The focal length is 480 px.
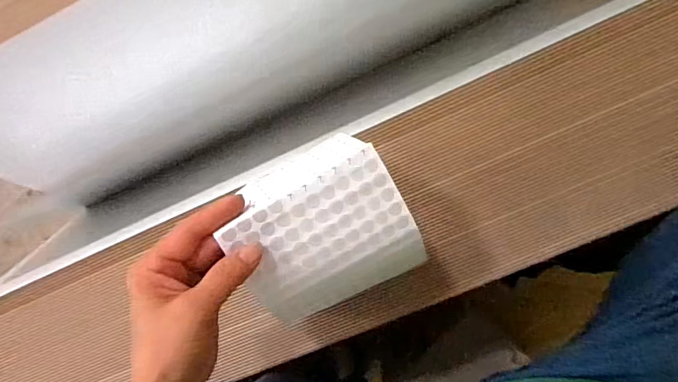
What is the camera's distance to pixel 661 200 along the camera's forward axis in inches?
15.99

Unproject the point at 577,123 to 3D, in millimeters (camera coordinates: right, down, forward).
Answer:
(201, -56, 418)

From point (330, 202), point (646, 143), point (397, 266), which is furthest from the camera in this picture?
point (646, 143)

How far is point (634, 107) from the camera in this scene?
40.7 cm

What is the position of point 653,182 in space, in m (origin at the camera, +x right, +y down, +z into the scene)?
(0.259, -0.006, 0.407)

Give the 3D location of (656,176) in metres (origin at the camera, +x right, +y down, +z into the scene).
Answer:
(0.261, -0.011, 0.407)

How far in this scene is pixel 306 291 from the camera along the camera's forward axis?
0.347 metres

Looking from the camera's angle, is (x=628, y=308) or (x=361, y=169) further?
(x=628, y=308)

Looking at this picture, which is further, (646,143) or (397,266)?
(646,143)

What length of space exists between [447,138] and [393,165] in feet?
0.171

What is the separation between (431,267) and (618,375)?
0.171m

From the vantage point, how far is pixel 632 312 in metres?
0.401

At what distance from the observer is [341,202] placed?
1.084 ft

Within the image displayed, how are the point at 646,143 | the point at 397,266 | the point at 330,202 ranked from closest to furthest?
the point at 330,202, the point at 397,266, the point at 646,143

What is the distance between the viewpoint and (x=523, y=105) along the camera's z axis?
424mm

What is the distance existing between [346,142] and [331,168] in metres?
0.041

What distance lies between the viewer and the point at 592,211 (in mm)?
419

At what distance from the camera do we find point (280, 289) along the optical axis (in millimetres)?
335

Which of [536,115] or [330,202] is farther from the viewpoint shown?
[536,115]

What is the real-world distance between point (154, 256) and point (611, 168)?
368 millimetres

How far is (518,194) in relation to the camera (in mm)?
426

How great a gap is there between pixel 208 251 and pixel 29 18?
36.0cm

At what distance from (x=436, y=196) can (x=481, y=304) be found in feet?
0.887
